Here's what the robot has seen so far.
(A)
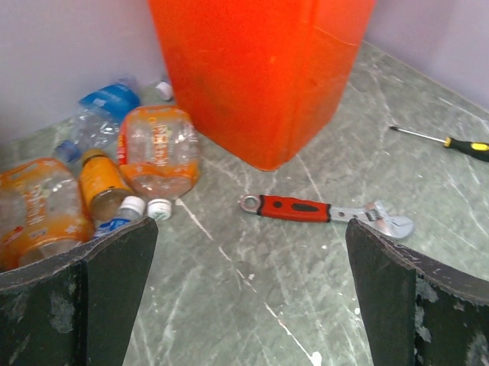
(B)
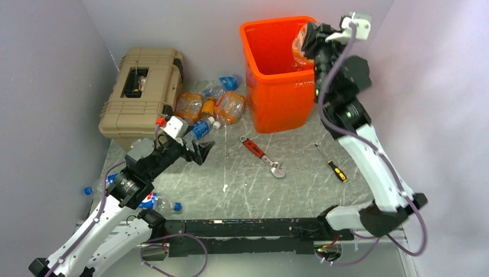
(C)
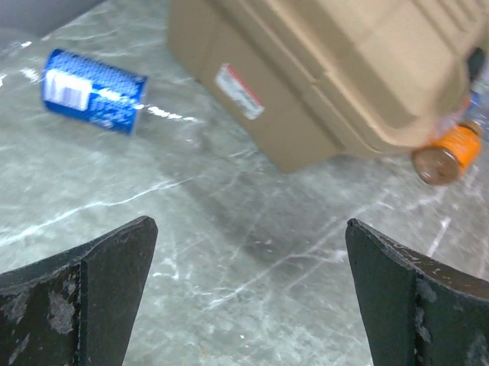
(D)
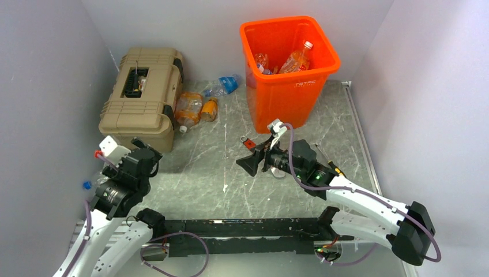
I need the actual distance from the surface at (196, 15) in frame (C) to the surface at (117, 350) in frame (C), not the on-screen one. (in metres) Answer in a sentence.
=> distance from the surface at (196, 15) in frame (C) to the surface at (117, 350) in frame (C) is roughly 0.258 m
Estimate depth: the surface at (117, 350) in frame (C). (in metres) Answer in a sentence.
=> Looking through the camera, the surface at (117, 350) in frame (C) is about 0.114 m away.
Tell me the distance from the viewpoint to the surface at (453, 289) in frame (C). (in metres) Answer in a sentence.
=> The scene depth at the surface at (453, 289) in frame (C) is 0.069 m.
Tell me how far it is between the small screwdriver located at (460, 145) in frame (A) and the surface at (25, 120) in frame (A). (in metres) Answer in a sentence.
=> Between the small screwdriver located at (460, 145) in frame (A) and the surface at (25, 120) in frame (A), the distance is 0.757 m.
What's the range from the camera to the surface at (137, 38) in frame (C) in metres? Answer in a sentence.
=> Relative to the camera, the surface at (137, 38) in frame (C) sits at a depth of 0.367 m.
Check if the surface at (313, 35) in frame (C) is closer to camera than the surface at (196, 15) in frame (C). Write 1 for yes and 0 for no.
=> 1
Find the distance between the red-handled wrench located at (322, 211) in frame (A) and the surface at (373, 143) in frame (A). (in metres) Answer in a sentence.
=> Going straight from the red-handled wrench located at (322, 211) in frame (A) to the surface at (373, 143) in frame (A) covers 0.194 m.
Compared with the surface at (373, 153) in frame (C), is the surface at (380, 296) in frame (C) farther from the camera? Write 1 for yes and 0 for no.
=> 0
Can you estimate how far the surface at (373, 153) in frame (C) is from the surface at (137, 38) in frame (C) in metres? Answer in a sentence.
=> The vector from the surface at (137, 38) in frame (C) to the surface at (373, 153) in frame (C) has a length of 0.285 m.
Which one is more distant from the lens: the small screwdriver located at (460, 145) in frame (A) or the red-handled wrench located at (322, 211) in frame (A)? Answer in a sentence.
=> For the small screwdriver located at (460, 145) in frame (A) versus the red-handled wrench located at (322, 211) in frame (A), the deeper object is the small screwdriver.
